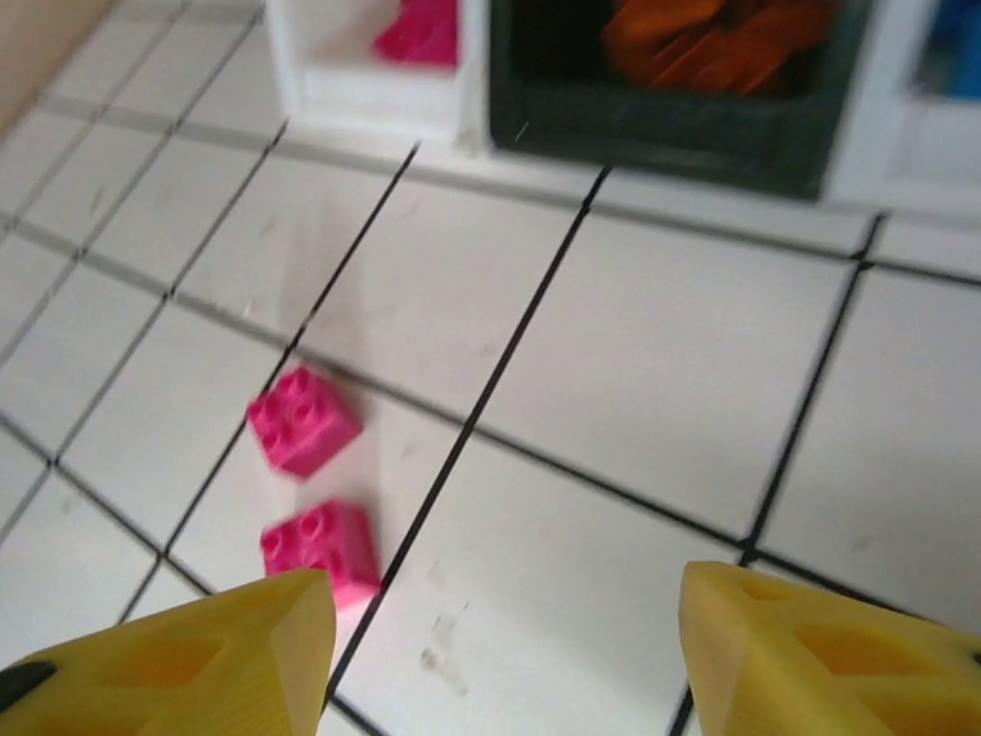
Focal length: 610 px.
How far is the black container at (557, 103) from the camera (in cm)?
20.1
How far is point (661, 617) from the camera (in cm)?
17.2
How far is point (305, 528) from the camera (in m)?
0.201
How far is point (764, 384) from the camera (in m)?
0.188
